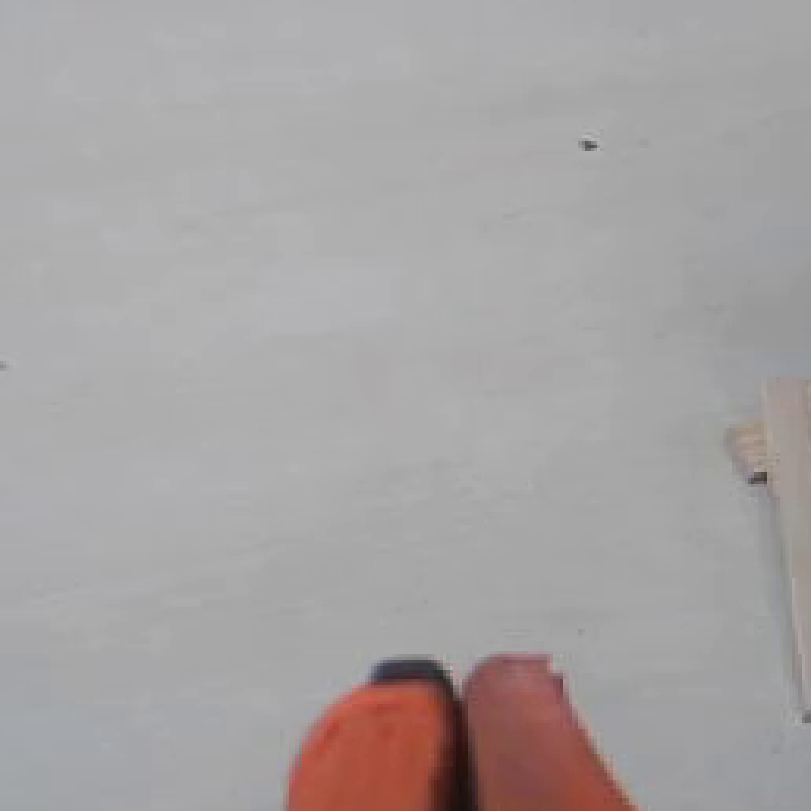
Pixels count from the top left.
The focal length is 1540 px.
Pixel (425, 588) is 0 centimetres above the table.
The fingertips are 27 centimetres off the table.
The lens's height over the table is 38 centimetres.
